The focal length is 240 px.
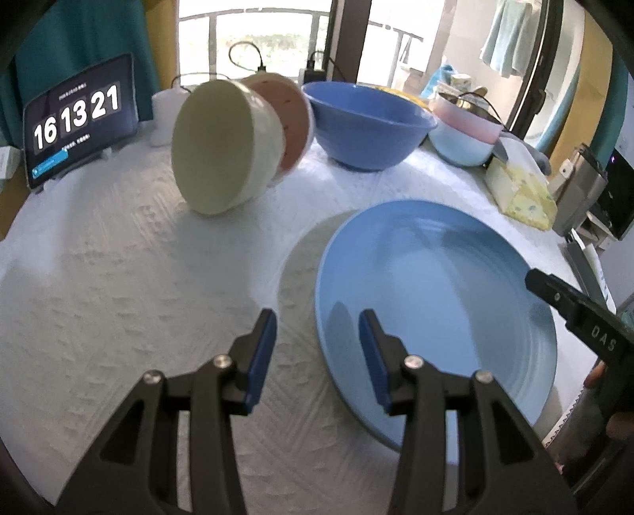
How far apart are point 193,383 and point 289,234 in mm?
151

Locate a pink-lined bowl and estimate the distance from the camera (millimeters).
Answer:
(293, 123), 194 millimeters

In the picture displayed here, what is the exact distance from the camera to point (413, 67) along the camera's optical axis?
5.010 feet

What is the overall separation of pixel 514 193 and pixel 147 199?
45.3 cm

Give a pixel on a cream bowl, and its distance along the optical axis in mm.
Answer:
[221,146], 165 mm

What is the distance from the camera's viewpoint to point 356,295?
143 mm

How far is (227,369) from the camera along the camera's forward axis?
0.07 meters

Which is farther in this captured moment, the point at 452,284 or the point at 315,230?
the point at 315,230

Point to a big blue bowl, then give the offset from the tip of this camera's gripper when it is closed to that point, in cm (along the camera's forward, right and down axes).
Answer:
(367,123), offset (6.5, 4.8, -15.6)

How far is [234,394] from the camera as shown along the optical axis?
0.222 feet

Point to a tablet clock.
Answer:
(75, 115)

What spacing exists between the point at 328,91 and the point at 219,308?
0.29m

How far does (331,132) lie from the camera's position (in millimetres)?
226

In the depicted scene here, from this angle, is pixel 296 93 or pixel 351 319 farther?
pixel 296 93

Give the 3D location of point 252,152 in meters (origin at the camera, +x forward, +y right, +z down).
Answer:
(0.150, -0.043, -0.070)

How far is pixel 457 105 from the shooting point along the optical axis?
295 mm

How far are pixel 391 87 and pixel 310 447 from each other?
8.037 feet

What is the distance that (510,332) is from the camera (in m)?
0.12

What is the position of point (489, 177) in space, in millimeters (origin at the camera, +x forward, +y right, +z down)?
(298, 277, -125)

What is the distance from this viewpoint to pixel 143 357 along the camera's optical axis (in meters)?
0.12

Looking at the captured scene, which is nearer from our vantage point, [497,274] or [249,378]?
[249,378]
